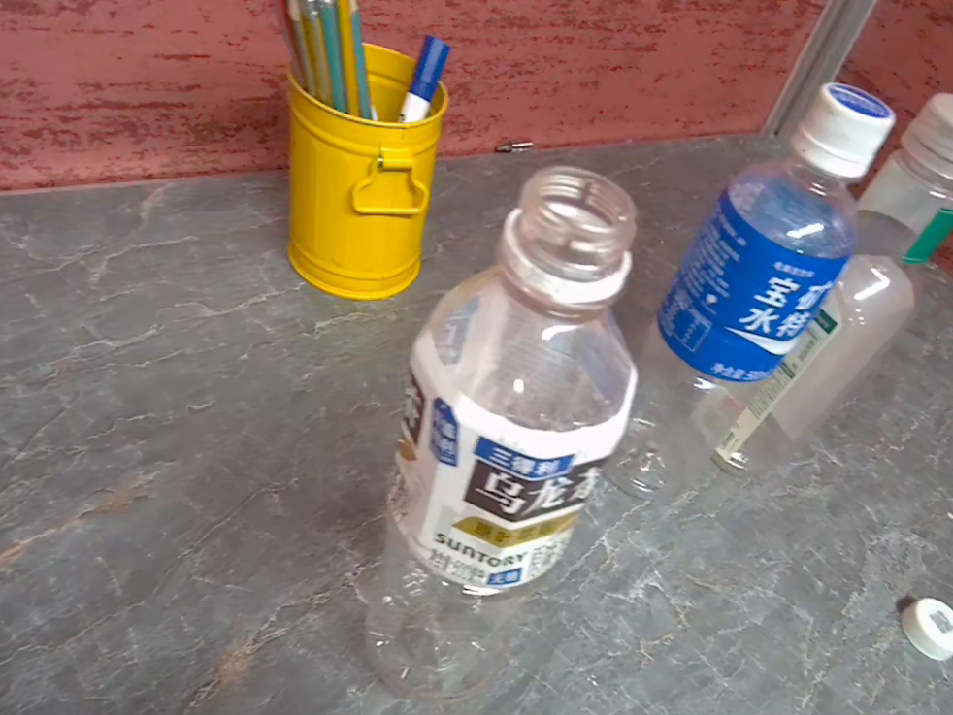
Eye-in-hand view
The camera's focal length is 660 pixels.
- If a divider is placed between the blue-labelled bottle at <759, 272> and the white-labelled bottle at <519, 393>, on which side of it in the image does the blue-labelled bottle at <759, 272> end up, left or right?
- Right.
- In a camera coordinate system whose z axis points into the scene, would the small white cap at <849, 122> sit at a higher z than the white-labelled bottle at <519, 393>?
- Yes.
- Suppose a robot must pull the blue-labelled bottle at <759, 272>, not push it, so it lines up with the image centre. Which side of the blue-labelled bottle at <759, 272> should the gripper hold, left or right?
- Left.
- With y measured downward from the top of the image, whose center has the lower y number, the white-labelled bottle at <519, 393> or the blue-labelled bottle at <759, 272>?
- The blue-labelled bottle.
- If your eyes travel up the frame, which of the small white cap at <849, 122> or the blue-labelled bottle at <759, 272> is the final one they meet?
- The small white cap.
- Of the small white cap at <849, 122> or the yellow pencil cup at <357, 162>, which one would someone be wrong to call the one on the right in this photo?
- The yellow pencil cup.
